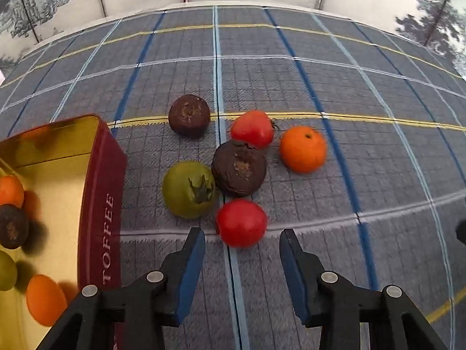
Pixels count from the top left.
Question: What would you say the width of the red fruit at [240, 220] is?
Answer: Approx. 1.2 in

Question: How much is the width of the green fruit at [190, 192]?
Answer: Approx. 1.3 in

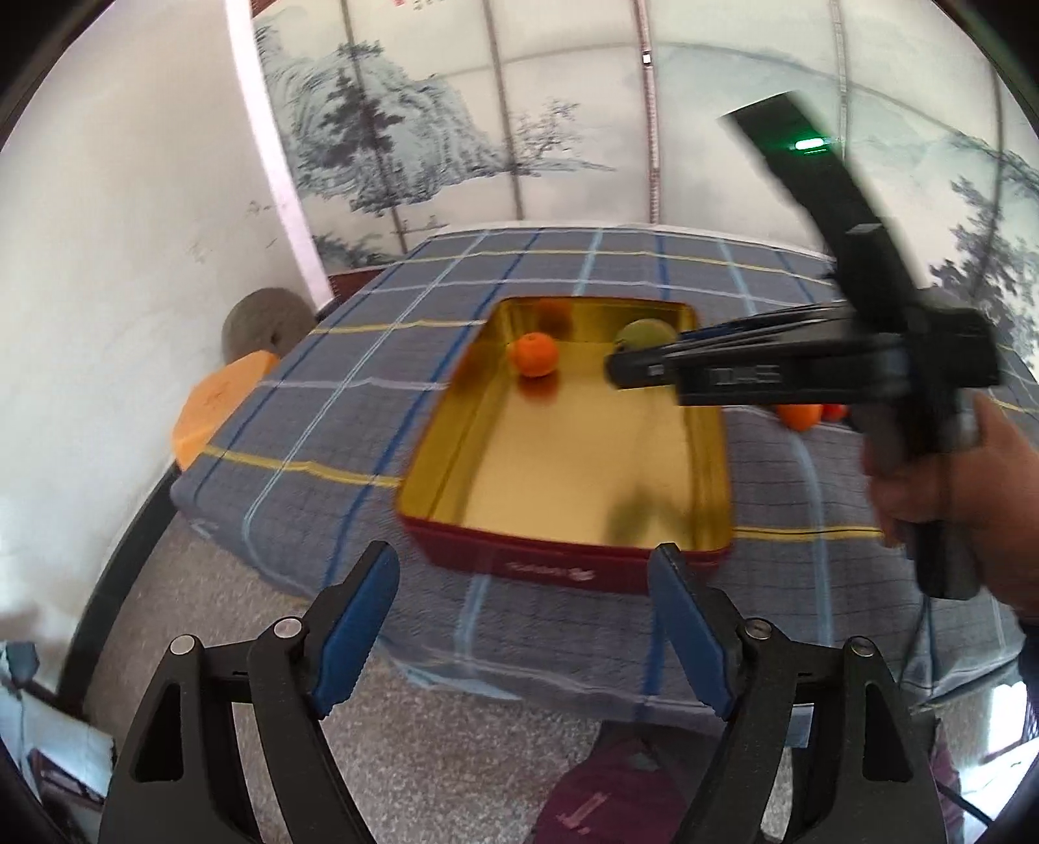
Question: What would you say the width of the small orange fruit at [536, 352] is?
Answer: Approx. 1.5 in

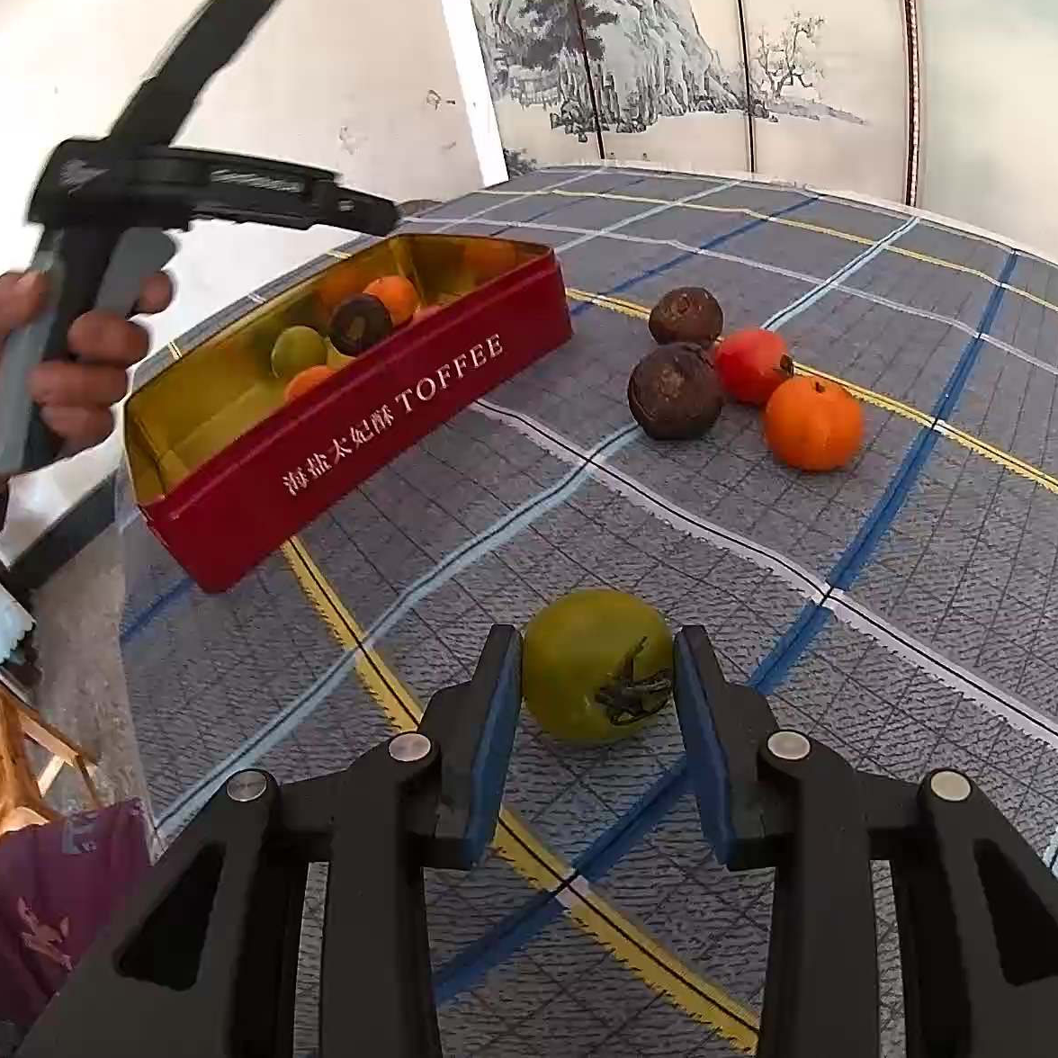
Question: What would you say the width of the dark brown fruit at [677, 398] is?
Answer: Approx. 1.4 in

